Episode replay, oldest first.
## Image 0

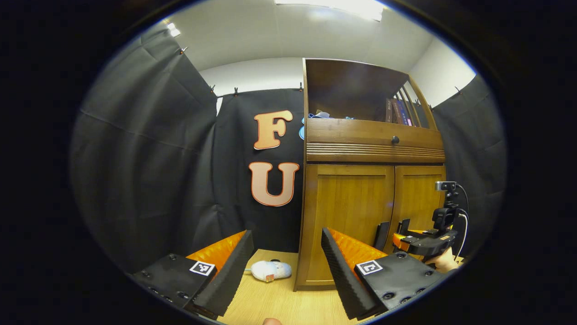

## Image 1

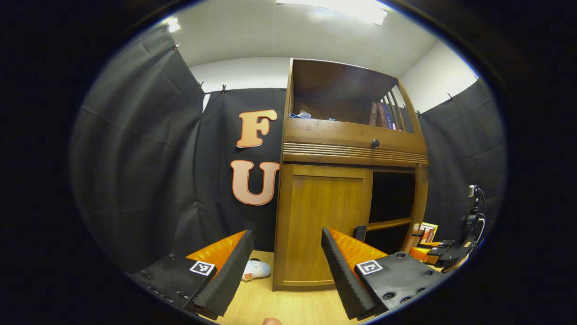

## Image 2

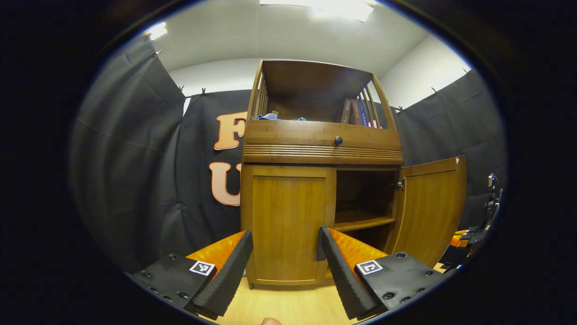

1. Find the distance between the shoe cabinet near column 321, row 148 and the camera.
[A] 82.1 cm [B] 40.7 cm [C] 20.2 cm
B
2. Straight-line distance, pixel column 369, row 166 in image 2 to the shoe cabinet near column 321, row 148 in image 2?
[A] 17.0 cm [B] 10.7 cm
A
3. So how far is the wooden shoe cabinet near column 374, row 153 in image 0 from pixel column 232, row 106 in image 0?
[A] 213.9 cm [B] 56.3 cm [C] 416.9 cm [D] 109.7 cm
D
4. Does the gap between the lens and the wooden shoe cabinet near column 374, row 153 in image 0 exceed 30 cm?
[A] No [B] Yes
B
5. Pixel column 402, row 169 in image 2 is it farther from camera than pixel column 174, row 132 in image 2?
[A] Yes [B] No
B
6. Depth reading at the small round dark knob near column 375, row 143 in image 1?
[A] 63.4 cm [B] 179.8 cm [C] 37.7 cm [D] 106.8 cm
C
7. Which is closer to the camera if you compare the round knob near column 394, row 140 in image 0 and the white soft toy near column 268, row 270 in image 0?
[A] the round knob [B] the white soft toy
A
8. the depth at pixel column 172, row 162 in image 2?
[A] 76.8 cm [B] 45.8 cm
A
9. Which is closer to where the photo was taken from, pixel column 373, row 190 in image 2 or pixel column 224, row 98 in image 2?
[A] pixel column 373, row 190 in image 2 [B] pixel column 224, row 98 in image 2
A
